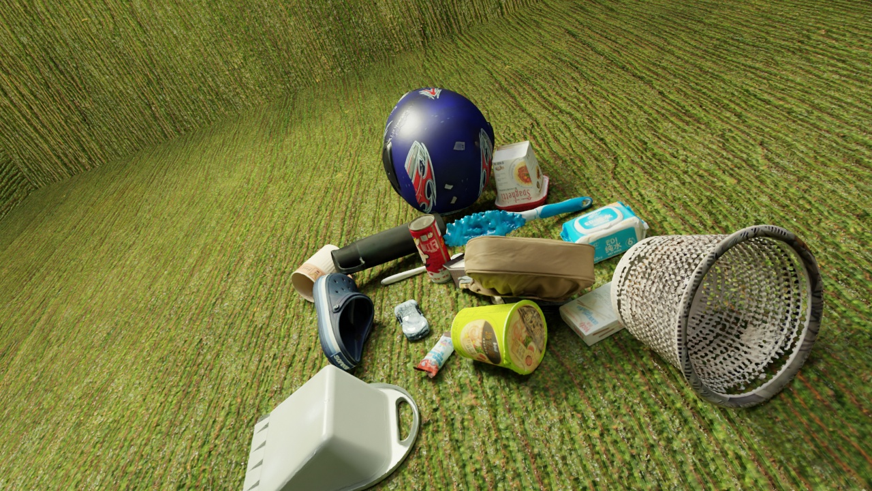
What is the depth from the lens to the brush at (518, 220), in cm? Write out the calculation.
Opposite edges: (442, 237), (592, 200)
Physical span across the view ~ 30.5 cm
Span in pixels = sqrt((592 - 442)**2 + (237 - 200)**2) = 154 px
Focal length ~ 630 px
Depth = focal length * physical span / span in pixels = 630 * 30.5 / 154 = 124.8 cm
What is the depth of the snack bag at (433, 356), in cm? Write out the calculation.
Opposite edges: (450, 332), (418, 370)
Physical span across the view ~ 8.2 cm
Span in pixels = sqrt((450 - 418)**2 + (370 - 332)**2) = 50 px
Depth = focal length * physical span / span in pixels = 630 * 8.2 / 50 = 103.3 cm
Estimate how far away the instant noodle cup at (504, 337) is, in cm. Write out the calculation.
Opposite edges: (450, 335), (547, 335)
Physical span across the view ~ 15.2 cm
Span in pixels = 547 - 450 = 97 px
Depth = focal length * physical span / span in pixels = 630 * 15.2 / 97 = 98.7 cm
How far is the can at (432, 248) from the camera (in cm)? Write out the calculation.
Opposite edges: (422, 215), (440, 283)
Physical span across the view ~ 13.8 cm
Span in pixels = sqrt((440 - 422)**2 + (283 - 215)**2) = 70 px
Depth = focal length * physical span / span in pixels = 630 * 13.8 / 70 = 124.2 cm
